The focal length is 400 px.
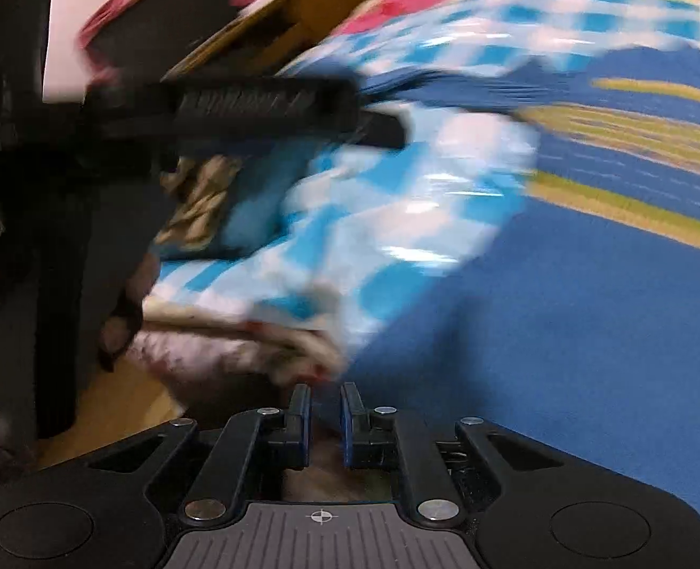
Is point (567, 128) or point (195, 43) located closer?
point (567, 128)

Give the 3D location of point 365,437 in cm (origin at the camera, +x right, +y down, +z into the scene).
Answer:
(0.4, 3.7, 9.1)

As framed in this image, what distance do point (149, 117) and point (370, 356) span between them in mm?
161

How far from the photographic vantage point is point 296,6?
3.770 ft

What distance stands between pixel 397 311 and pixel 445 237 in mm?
70

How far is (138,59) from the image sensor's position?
119.2cm

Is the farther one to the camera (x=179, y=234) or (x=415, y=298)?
(x=179, y=234)

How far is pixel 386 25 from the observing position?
0.661 m

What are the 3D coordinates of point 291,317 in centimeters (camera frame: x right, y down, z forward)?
(-3.9, 2.2, 26.2)

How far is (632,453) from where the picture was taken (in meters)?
0.121

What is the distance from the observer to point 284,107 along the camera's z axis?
0.104 meters

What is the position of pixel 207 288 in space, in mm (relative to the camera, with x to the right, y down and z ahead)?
(-115, 3, 307)

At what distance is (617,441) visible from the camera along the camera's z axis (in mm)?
128

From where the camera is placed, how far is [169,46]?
4.035 feet

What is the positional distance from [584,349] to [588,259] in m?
0.065

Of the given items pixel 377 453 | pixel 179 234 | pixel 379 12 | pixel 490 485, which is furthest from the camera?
pixel 379 12

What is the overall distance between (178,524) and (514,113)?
34.1cm

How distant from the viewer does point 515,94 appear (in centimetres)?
29.6

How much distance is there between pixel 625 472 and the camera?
11.8 cm

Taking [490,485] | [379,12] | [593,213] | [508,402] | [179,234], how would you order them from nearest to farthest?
[490,485], [508,402], [593,213], [179,234], [379,12]

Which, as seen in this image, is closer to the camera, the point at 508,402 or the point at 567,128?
the point at 508,402

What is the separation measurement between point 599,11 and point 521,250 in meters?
0.404

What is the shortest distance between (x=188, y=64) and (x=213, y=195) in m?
1.045
